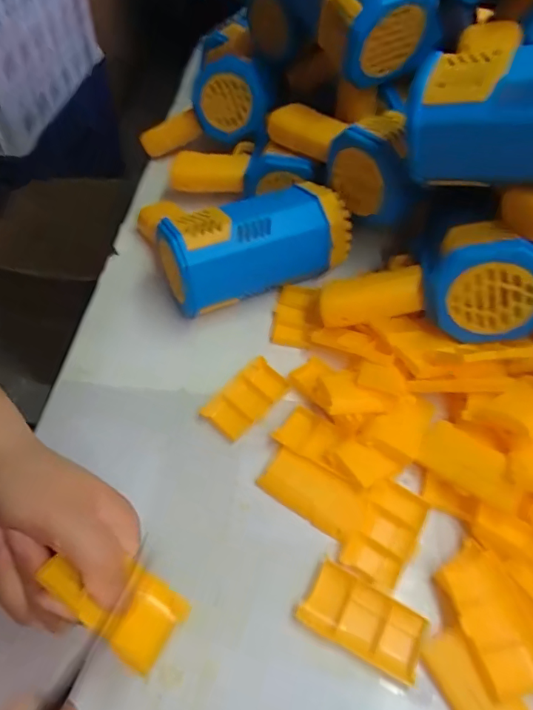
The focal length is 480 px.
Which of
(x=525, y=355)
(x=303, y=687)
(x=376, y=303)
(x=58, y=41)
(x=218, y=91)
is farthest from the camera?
(x=58, y=41)

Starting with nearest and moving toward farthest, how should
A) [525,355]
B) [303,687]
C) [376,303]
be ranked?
[303,687], [525,355], [376,303]

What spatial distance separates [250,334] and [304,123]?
0.643 feet

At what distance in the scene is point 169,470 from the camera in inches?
12.90

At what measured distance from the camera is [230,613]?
279 mm

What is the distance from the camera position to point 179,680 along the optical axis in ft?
0.841

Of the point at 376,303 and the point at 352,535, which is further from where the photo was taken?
the point at 376,303

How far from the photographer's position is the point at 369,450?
1.074 feet

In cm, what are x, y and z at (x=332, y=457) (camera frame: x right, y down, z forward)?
(4.3, 6.8, 32.8)

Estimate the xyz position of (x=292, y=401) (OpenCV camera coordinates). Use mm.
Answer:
(18, 34, 362)

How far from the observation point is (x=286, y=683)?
0.261 meters

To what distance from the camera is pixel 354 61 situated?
37.9 cm

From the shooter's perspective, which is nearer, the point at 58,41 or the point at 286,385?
the point at 286,385

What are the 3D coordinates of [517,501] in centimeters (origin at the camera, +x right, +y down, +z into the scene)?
(14.8, 8.6, 29.8)

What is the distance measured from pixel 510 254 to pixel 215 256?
201mm

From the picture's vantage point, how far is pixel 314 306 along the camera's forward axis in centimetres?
41.9

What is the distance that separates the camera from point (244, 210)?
385 millimetres

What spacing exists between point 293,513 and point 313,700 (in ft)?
0.313

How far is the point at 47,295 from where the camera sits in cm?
91.0

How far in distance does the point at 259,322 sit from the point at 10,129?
3.189 ft

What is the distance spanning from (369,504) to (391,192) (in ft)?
0.776

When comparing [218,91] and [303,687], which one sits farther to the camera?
[218,91]

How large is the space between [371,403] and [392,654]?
0.478 feet
